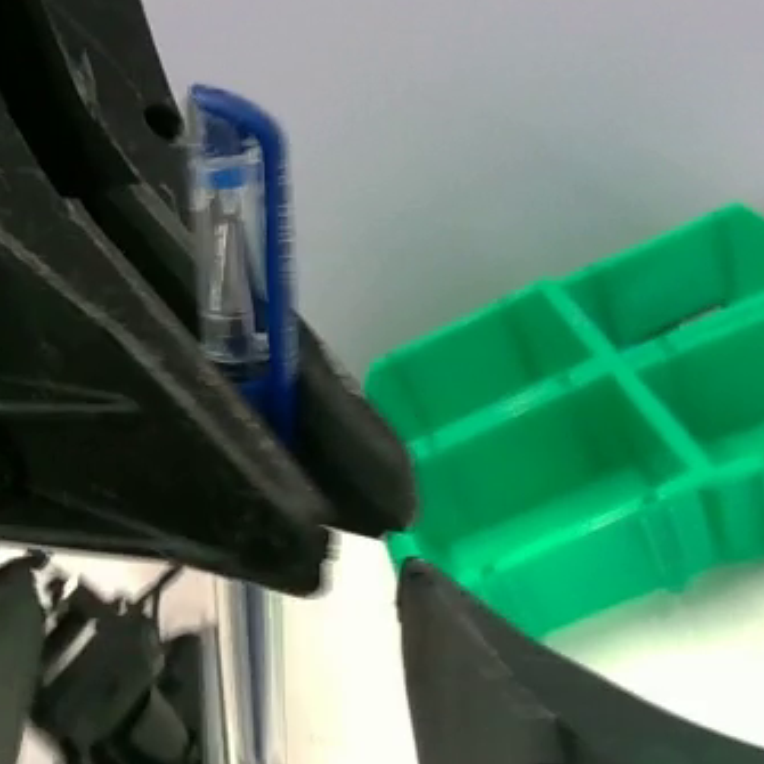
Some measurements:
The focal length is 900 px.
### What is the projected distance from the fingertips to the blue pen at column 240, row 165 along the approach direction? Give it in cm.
2

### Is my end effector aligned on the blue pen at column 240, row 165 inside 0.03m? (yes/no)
No

